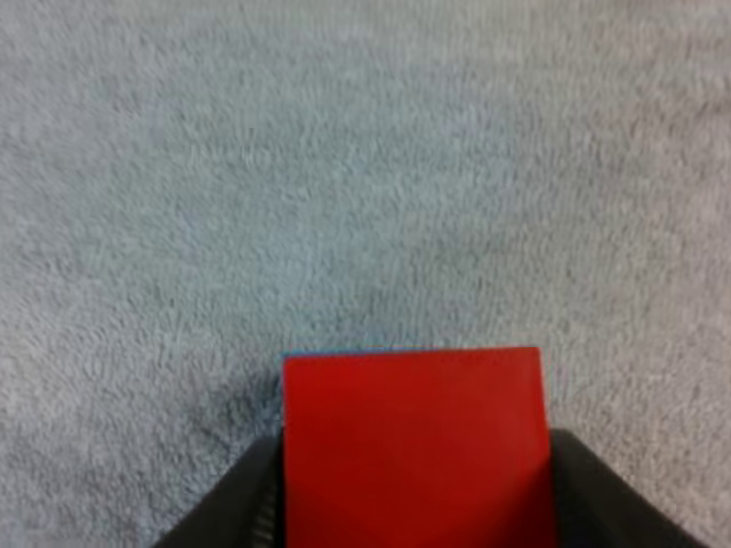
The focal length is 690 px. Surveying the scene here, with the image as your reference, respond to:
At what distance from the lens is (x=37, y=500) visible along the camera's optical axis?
0.176 meters

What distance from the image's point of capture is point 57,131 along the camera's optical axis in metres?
0.194

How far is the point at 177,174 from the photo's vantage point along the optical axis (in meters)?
0.195

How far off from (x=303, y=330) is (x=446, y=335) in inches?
1.57

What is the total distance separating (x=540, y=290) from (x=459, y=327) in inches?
1.04

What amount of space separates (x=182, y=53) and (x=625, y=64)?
13.4 centimetres

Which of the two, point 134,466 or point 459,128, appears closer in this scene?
point 134,466

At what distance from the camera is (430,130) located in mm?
206

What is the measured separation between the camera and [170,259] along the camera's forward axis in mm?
190

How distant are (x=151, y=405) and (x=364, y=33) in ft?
0.405

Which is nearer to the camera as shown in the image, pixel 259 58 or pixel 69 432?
pixel 69 432

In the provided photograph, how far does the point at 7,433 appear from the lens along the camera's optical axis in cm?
17.8

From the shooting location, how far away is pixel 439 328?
0.638 ft

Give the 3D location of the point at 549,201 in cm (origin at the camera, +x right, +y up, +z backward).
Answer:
(5.2, 2.5, -20.5)

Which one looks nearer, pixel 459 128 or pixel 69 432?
pixel 69 432

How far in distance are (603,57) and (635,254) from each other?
6.3 cm

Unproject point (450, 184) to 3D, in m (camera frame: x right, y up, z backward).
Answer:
(0.022, 0.029, -0.203)

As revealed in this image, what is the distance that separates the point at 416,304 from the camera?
195mm

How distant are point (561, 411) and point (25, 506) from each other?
14.2 cm

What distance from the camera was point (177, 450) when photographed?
7.14 inches

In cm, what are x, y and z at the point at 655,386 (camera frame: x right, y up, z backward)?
(7.9, -2.9, -19.8)
